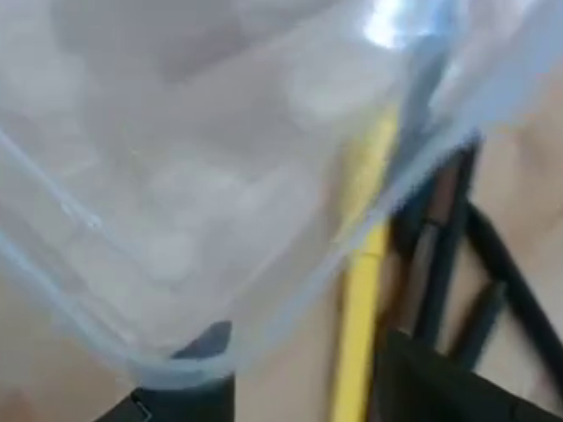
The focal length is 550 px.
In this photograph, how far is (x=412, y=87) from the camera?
0.23m

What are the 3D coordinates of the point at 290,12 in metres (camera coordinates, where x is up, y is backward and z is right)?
(0.068, -0.196, 0.003)

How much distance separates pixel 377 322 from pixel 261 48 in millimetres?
101

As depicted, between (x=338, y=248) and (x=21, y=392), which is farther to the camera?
(x=338, y=248)

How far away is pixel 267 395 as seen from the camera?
0.16 meters

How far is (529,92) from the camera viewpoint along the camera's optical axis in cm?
27.4

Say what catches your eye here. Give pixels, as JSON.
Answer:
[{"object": "clear plastic supply box", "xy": [133, 199]}]

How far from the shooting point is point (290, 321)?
0.569 feet

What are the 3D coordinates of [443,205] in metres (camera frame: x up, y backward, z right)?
(0.002, -0.214, 0.062)

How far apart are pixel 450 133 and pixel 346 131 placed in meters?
0.06

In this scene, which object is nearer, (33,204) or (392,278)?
(33,204)

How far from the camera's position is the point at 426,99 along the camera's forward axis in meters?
0.23

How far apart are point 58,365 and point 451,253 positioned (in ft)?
0.47

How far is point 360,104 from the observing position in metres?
0.21

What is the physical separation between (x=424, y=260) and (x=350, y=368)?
5.2cm

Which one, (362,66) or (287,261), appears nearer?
(287,261)

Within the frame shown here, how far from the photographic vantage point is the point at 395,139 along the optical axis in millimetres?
215

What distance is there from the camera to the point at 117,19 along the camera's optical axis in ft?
0.52
